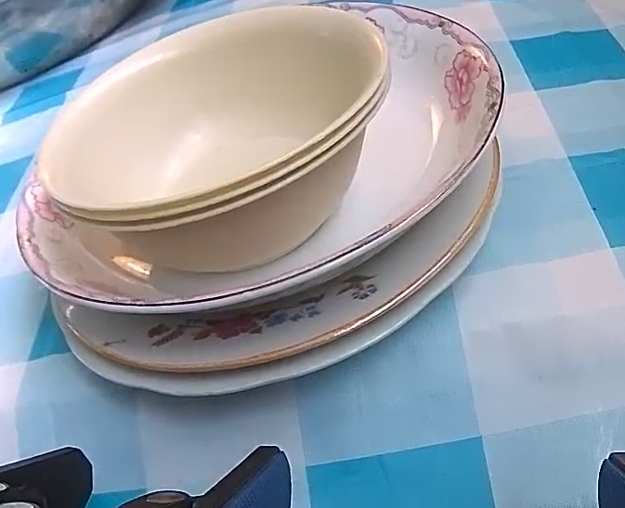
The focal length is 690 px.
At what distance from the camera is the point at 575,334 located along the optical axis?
20.5 cm

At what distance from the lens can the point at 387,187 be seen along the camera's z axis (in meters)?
0.230

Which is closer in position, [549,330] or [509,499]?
[509,499]

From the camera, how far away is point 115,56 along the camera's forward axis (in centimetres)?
47.2

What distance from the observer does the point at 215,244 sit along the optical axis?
19.3cm

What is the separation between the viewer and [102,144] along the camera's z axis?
0.233m

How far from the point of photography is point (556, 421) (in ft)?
0.637

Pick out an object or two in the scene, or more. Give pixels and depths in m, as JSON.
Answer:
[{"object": "bowls", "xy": [214, 142], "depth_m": 0.255}]

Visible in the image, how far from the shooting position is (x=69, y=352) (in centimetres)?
25.6

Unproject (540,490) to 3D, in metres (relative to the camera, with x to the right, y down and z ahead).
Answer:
(0.065, 0.069, 0.186)

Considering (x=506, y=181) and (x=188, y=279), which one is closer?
(x=188, y=279)

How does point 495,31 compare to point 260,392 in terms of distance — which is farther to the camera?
point 495,31

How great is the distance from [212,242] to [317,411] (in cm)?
6.6

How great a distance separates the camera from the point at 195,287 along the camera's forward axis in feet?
0.674

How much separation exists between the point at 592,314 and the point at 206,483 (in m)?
0.135

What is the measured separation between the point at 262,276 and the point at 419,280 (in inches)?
1.82

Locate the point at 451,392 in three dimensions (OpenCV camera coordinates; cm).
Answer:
(4.3, 4.3, 20.8)

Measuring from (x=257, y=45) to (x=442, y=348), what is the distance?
128mm
